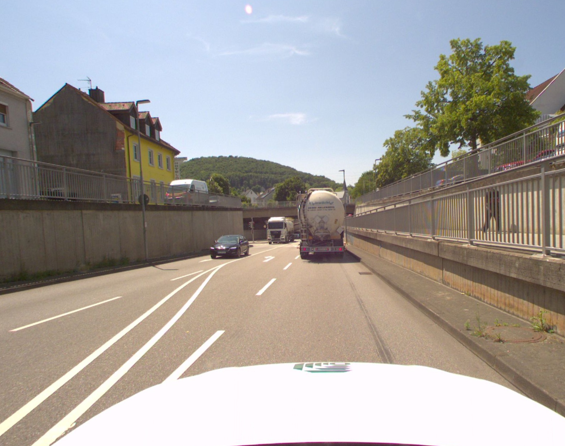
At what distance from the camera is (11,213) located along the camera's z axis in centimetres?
1186

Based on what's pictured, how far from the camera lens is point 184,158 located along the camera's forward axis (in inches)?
1765

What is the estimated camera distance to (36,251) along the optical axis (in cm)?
1271

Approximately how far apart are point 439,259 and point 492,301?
282cm

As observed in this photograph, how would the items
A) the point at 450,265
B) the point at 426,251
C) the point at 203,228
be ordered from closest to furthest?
the point at 450,265, the point at 426,251, the point at 203,228

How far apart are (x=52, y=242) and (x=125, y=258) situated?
14.8 feet

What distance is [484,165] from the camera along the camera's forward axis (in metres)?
13.5

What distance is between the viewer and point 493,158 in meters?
12.6

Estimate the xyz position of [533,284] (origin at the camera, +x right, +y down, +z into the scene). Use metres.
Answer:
(3.56, 0.85, 4.58)

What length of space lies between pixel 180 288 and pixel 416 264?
7.15m

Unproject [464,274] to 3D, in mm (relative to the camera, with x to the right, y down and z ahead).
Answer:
(3842, 1064, 6949)

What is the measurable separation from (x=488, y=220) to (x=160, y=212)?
1914 cm

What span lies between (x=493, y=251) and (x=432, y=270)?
3685 mm

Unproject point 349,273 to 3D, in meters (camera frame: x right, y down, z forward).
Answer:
(2.55, 1.85, 12.78)

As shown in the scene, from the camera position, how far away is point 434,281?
29.1 ft

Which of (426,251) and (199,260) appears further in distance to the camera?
(199,260)

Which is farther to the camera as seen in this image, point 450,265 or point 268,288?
point 268,288

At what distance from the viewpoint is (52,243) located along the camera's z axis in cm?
1340

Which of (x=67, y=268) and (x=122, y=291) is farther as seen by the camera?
(x=67, y=268)

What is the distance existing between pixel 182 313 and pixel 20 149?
21016 mm

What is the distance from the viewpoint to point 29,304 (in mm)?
8500

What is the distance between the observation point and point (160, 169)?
41363mm

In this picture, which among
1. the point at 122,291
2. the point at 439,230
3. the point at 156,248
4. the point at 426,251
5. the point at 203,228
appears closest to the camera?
the point at 439,230
